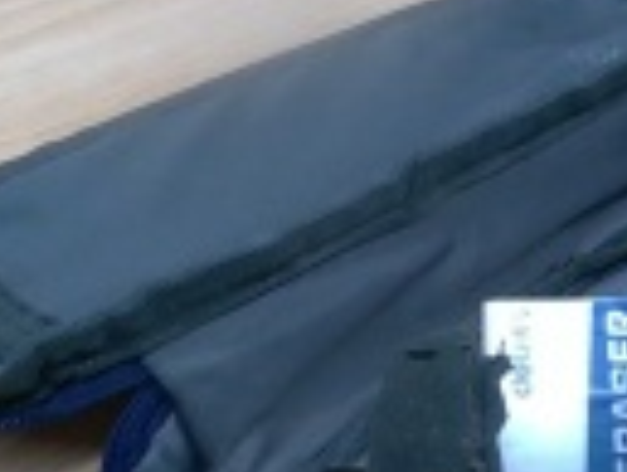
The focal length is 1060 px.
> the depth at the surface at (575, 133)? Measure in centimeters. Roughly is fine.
Roughly 23 cm.
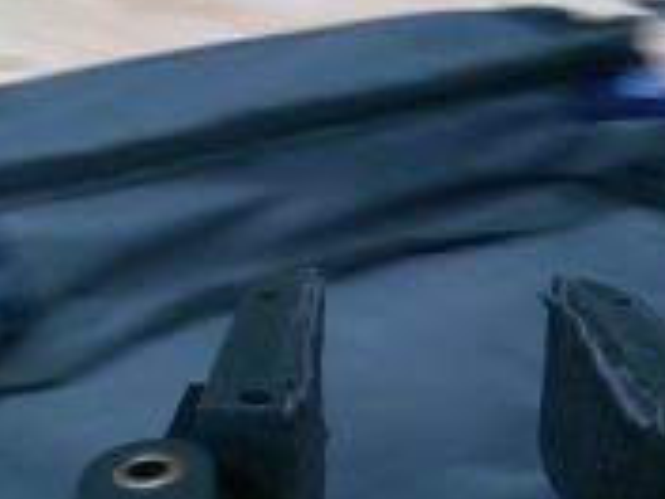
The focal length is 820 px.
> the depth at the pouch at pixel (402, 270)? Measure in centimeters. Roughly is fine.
Roughly 23 cm.
